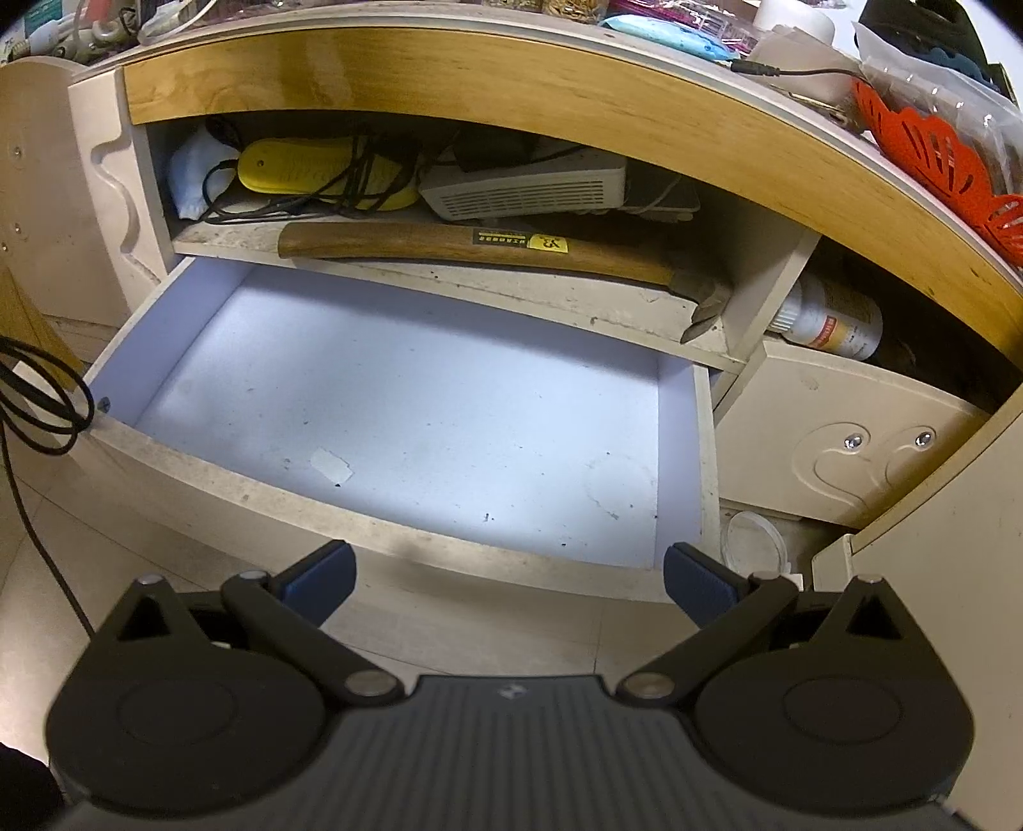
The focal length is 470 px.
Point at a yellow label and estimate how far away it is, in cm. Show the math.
Pixel: (545, 243)
Opposite edges: (528, 240), (568, 246)
Span in the image = sqrt((568 - 528)**2 + (246 - 240)**2) = 40 px
True span ~ 2.7 cm
Distance = focal length * true span / span in the image = 470 * 2.7 / 40 = 31.7 cm
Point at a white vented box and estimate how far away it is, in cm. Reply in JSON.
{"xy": [587, 180], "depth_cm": 28.3}
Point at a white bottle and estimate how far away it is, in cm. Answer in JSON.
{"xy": [825, 316], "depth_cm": 28.9}
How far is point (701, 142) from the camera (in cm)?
18.0
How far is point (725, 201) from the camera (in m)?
0.320
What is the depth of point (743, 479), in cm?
35.9
